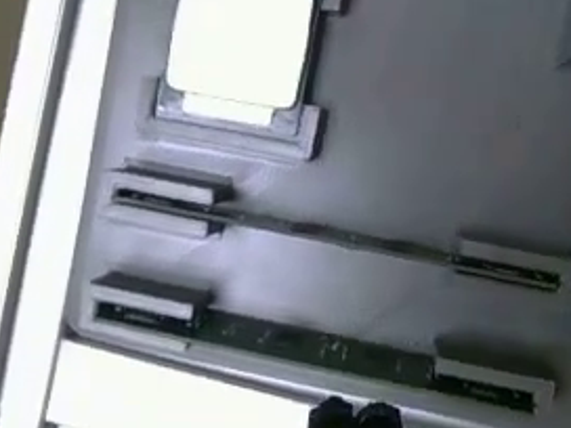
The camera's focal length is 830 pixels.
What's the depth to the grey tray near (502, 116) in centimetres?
25.8 cm

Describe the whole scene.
A grey surface with a pale raised border holds several grey slotted holders. Two thin, dark green strips resemble circuit boards, each running between a pair of holders. Near the top, a bright whitish plate with rounded corners sits in a grey fixture.

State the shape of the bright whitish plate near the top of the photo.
Roughly rectangular with rounded corners

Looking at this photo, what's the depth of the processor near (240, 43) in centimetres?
25.4 cm

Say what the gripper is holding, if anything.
Nothing that can be seen

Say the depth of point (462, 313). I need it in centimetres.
26.3 cm

